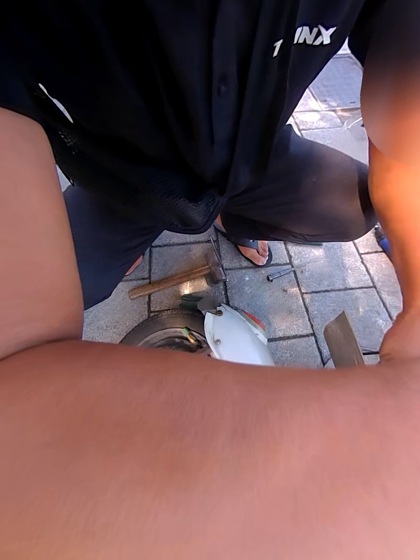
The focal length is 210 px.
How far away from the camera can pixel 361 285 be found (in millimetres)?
687

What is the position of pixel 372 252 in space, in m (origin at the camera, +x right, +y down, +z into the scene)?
(0.581, -0.100, 0.738)

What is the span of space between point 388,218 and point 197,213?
0.830 ft

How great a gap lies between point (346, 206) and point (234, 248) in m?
0.44

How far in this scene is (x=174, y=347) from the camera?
1.439ft

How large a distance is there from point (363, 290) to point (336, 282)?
0.08 meters

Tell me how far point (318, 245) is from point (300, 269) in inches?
4.95

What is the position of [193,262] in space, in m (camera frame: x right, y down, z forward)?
(-0.057, -0.062, 0.732)

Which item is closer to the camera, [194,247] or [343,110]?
[194,247]

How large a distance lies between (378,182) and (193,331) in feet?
1.32

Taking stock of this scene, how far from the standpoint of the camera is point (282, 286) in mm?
691

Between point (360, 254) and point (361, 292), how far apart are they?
0.15 meters

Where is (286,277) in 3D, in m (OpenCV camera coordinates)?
(0.261, -0.009, 0.703)

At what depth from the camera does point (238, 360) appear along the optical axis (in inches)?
15.00

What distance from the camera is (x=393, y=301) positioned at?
653 mm

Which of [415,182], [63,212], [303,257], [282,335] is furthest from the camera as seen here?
[303,257]

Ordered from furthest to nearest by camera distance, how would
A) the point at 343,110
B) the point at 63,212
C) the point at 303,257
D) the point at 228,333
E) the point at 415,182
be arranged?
1. the point at 343,110
2. the point at 303,257
3. the point at 228,333
4. the point at 415,182
5. the point at 63,212

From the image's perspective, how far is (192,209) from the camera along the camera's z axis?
0.27 meters

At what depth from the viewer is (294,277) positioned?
2.302ft

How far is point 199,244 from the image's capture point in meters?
0.77

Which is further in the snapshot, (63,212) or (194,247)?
(194,247)

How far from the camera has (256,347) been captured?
38.7cm
